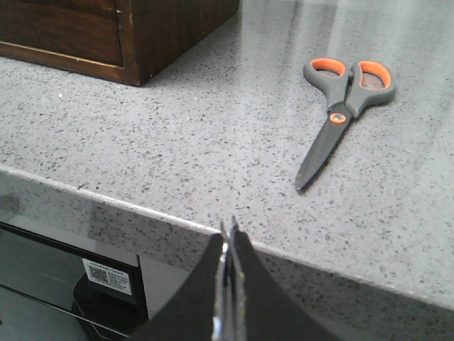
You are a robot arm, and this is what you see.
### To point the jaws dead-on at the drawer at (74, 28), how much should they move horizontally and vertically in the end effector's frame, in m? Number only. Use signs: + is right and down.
-0.120, -0.073

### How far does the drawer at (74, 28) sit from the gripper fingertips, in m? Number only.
0.243

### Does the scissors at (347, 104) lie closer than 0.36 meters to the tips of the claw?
yep

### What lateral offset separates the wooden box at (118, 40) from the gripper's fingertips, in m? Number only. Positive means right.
-0.083

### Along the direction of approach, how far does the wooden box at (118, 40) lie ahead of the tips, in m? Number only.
0.187

